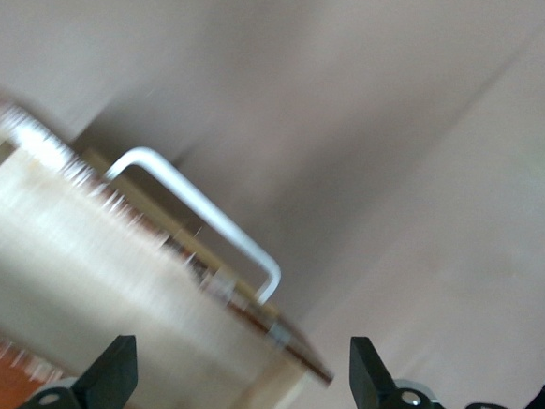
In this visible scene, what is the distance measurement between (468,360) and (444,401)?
0.08m

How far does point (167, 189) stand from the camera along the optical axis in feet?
1.40

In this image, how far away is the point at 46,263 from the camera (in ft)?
0.93

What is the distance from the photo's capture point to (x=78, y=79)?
0.38 metres

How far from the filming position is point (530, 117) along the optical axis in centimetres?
53.0

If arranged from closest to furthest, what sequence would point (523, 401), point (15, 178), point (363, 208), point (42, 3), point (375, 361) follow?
point (375, 361)
point (15, 178)
point (42, 3)
point (363, 208)
point (523, 401)

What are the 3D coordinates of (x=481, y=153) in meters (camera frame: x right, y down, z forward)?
(0.300, -0.073, 0.522)

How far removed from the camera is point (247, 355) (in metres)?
0.35

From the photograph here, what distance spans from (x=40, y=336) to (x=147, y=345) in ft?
0.28

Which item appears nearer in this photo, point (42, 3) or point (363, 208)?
point (42, 3)

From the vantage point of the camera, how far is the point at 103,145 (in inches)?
15.77

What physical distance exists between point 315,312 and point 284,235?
0.404 feet

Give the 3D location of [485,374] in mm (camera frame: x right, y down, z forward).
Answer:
(354, 282, 600)

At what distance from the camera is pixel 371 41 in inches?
17.77

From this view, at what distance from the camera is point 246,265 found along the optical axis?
1.535 ft

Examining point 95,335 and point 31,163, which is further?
point 95,335

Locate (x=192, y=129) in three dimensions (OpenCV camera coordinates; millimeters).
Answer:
(-93, -86, 421)

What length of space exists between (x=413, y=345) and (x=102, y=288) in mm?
465

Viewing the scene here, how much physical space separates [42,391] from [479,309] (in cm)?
62.4

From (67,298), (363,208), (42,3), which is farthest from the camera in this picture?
(363,208)

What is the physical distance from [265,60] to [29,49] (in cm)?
24.8

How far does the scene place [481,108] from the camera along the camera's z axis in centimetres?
50.8

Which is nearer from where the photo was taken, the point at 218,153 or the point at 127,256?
the point at 127,256
